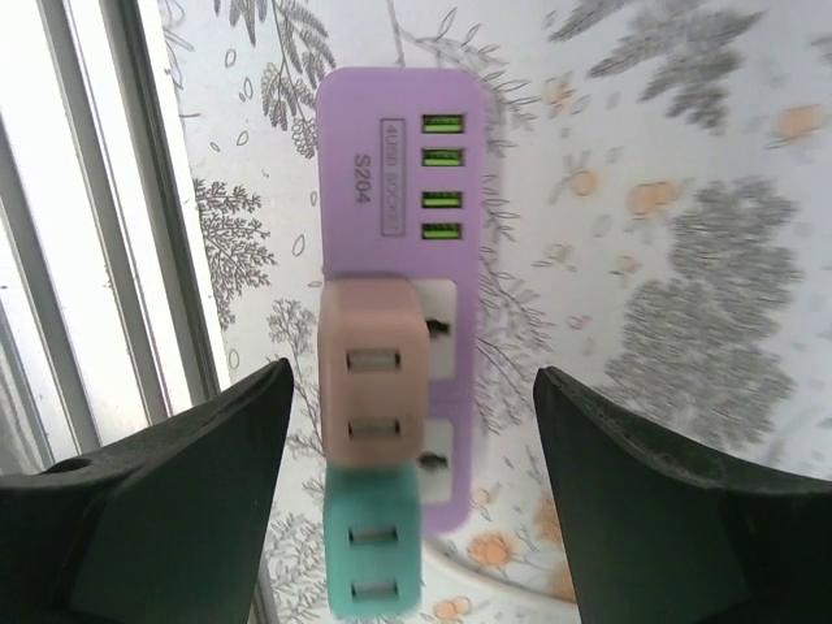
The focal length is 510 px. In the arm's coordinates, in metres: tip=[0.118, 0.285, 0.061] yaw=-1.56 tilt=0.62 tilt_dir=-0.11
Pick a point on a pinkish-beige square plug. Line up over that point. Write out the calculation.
Pinkish-beige square plug: at (373, 384)
Where the gripper would land: (412, 375)
Offset right in the picture ~ -0.012 m
Offset up in the picture ~ 0.009 m
Picture right, in the arm's axes = (cos(yaw), sin(yaw)) = (cos(-1.56), sin(-1.56)) = (0.011, -1.000)
Picture up, in the arm's axes = (-sin(yaw), cos(yaw)) = (1.000, 0.011)
Move = offset right * picture right + offset up * picture up = -0.012 * (0.011, -1.000) + 0.009 * (1.000, 0.011) = (0.009, 0.012) m
New position = tip + move = (0.118, 0.285) + (0.009, 0.012) = (0.127, 0.297) m
Length of the move = sqrt(0.009**2 + 0.012**2) = 0.015 m
Lined up to begin with (within 0.02 m)? 0.015 < 0.02, so yes
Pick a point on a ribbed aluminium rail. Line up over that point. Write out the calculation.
Ribbed aluminium rail: at (91, 195)
Where the gripper would land: (412, 375)
Offset right in the picture ~ -0.107 m
Offset up in the picture ~ 0.050 m
Picture right, in the arm's axes = (cos(yaw), sin(yaw)) = (cos(-1.56), sin(-1.56)) = (0.011, -1.000)
Picture up, in the arm's axes = (-sin(yaw), cos(yaw)) = (1.000, 0.011)
Move = offset right * picture right + offset up * picture up = -0.107 * (0.011, -1.000) + 0.050 * (1.000, 0.011) = (0.049, 0.108) m
New position = tip + move = (0.118, 0.285) + (0.049, 0.108) = (0.167, 0.393) m
Length of the move = sqrt(0.049**2 + 0.108**2) = 0.119 m
Lined up to begin with (within 0.02 m)? 0.119 >= 0.02, so no
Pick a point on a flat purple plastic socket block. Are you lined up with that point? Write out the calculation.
Flat purple plastic socket block: at (403, 143)
Where the gripper would land: (412, 375)
Offset right in the picture ~ -0.002 m
Offset up in the picture ~ 0.065 m
Picture right, in the arm's axes = (cos(yaw), sin(yaw)) = (cos(-1.56), sin(-1.56)) = (0.011, -1.000)
Picture up, in the arm's axes = (-sin(yaw), cos(yaw)) = (1.000, 0.011)
Move = offset right * picture right + offset up * picture up = -0.002 * (0.011, -1.000) + 0.065 * (1.000, 0.011) = (0.065, 0.003) m
New position = tip + move = (0.118, 0.285) + (0.065, 0.003) = (0.183, 0.288) m
Length of the move = sqrt(0.065**2 + 0.003**2) = 0.065 m
Lined up (within 0.02 m)? 0.065 >= 0.02, so no
